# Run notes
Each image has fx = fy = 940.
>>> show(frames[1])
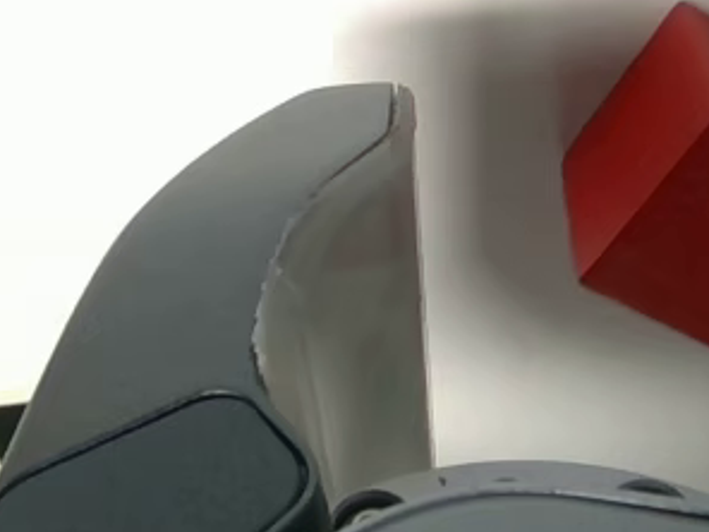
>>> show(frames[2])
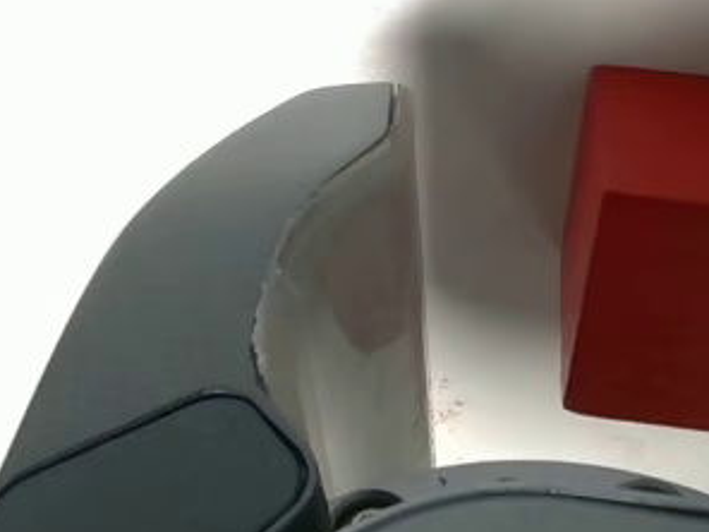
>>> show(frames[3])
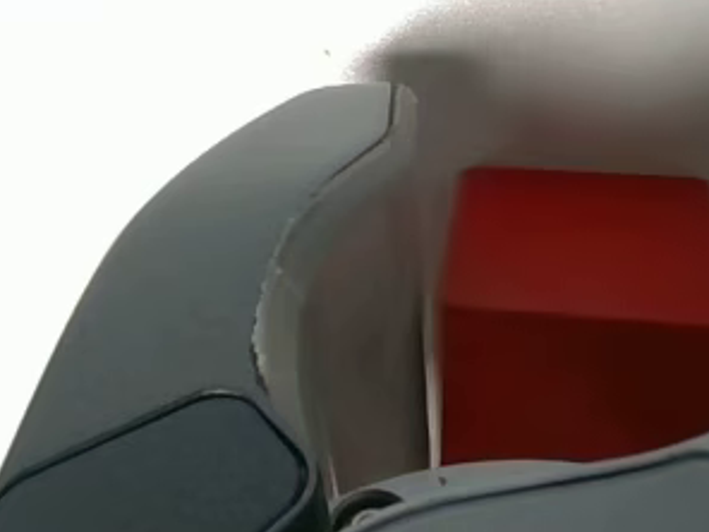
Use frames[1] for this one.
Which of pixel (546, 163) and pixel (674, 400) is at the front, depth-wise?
pixel (546, 163)
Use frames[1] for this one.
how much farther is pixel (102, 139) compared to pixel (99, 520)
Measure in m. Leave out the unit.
0.127
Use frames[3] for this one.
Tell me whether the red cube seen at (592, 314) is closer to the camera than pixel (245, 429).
no
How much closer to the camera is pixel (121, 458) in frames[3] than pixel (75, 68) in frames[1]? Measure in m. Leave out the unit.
0.113
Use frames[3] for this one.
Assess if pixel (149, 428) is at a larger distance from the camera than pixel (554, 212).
no
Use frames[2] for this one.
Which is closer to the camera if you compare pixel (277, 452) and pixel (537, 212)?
pixel (277, 452)
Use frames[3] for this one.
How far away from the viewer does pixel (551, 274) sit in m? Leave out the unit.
0.125
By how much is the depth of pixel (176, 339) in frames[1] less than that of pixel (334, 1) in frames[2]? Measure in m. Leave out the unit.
0.071
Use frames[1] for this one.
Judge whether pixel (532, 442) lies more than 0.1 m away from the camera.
yes
